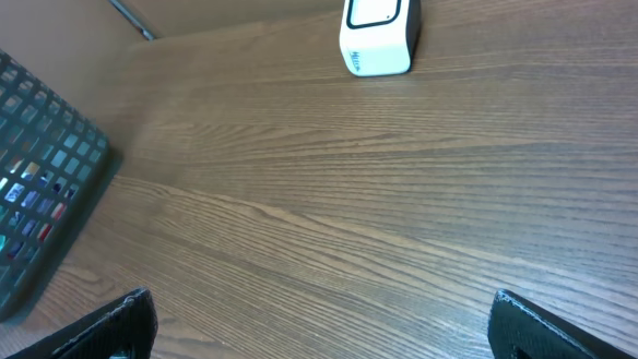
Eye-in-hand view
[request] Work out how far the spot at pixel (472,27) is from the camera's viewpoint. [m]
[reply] The spot at pixel (472,27) sits about 0.449 m away.
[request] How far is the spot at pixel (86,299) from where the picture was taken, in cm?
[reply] About 51.2 cm.
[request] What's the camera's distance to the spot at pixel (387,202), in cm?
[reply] Roughly 37.7 cm.
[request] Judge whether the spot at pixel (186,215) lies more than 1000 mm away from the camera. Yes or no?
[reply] no
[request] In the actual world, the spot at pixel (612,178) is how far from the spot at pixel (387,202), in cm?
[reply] The distance is about 19.5 cm.
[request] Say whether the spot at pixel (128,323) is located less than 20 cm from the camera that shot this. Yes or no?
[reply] yes
